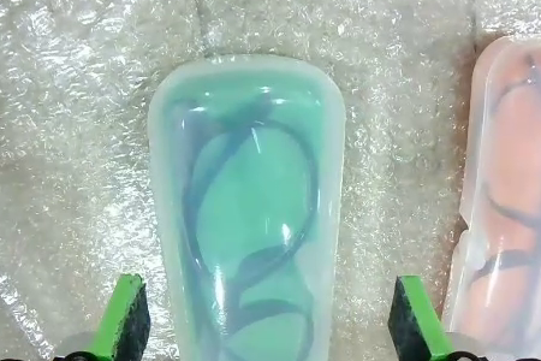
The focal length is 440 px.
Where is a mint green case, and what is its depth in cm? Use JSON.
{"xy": [248, 246], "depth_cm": 15.2}
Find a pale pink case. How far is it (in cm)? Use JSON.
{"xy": [535, 207], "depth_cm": 15.0}
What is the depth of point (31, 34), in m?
0.133
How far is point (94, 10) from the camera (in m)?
0.132
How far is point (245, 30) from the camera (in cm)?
14.0
